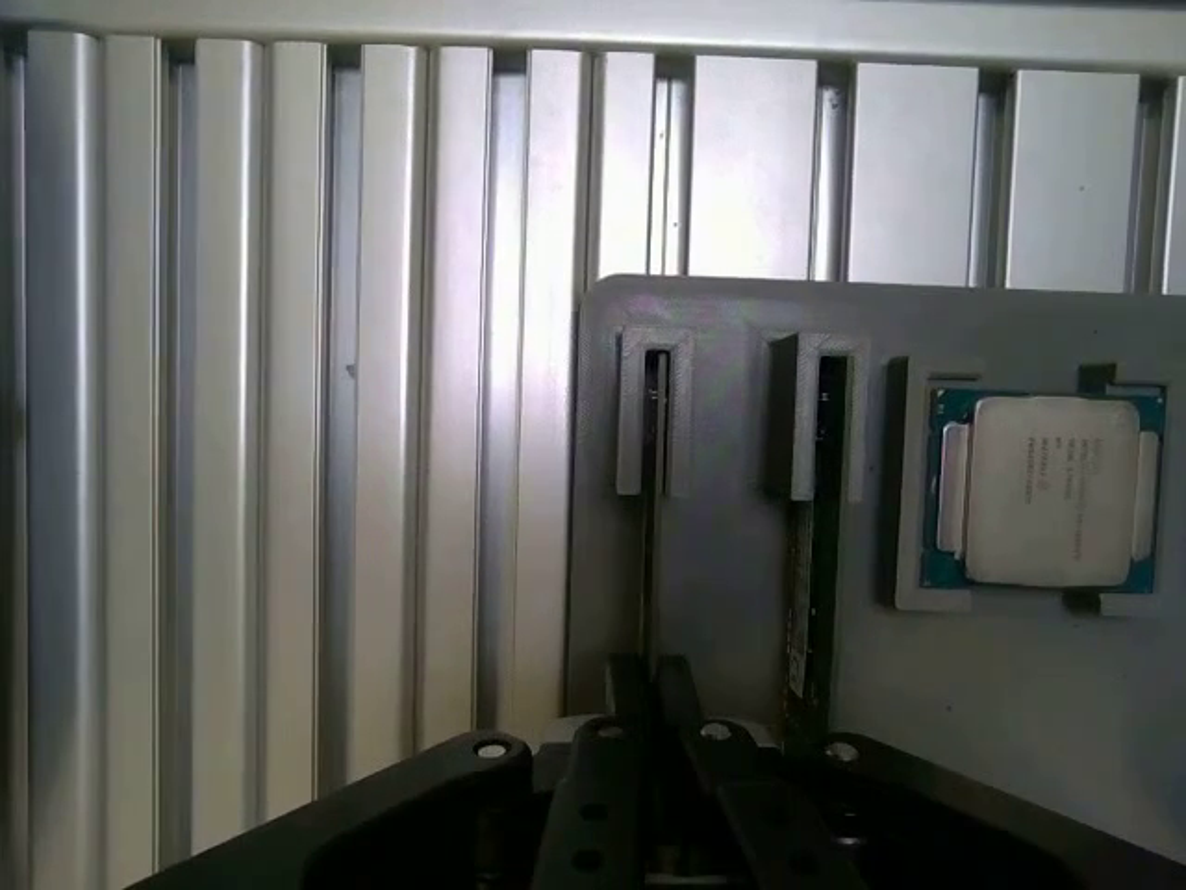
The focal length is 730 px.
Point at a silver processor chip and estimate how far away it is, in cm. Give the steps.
Pixel: (1051, 468)
Opposite edges: (1045, 587), (1058, 398)
Size in pixels = √((1058 - 1045)² + (587 - 398)²) = 189 px
Physical size ≈ 4.2 cm
Distance from the camera = focal length · physical size / size in pixels = 730 · 4.2 / 189 = 16.2 cm
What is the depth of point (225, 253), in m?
0.179
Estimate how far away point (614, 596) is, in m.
0.175
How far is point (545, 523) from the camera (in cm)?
18.0
